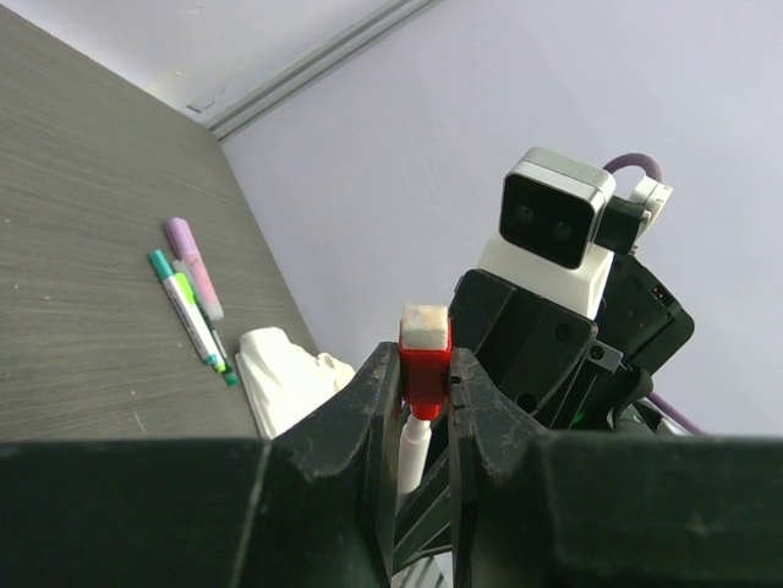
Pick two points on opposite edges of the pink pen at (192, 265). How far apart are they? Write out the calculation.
Real span ≈ 11.9 cm
Opposite edges: (173, 218), (215, 319)
Apparent span = √((215 − 173)² + (319 − 218)²) = 109 px
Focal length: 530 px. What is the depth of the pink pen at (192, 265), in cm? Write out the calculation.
Depth = focal length × real span ÷ apparent span = 530 × 11.9 ÷ 109 = 57.9 cm
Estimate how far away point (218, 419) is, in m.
0.482
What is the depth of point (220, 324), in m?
0.566
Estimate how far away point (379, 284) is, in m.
0.792
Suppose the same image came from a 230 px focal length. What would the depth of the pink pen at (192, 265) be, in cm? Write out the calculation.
Depth = focal length × real span ÷ apparent span = 230 × 11.9 ÷ 109 = 25.1 cm
